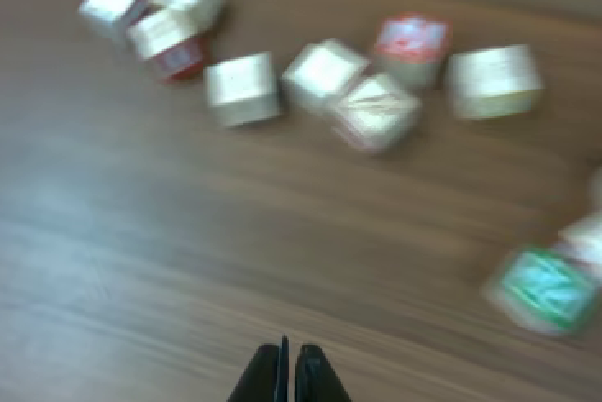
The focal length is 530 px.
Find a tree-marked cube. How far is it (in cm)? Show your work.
Position in the image: (414, 35)
Endpoints: (377, 39), (441, 60)
Size in pixels = √((441 - 377)² + (60 - 39)²) = 67 px
Physical size ≈ 3.7 cm
Depth = focal length · physical size / size in pixels = 530 · 3.7 / 67 = 29.3 cm
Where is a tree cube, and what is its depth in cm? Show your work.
Position in the image: (494, 79)
Endpoints: (489, 49), (499, 115)
Size in pixels = √((499 - 489)² + (115 - 49)²) = 67 px
Physical size ≈ 3.7 cm
Depth = focal length · physical size / size in pixels = 530 · 3.7 / 67 = 29.3 cm
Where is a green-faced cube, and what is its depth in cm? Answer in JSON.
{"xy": [545, 292], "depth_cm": 24.6}
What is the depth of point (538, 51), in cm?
31.7
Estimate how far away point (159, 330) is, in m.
0.284
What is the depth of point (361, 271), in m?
0.283
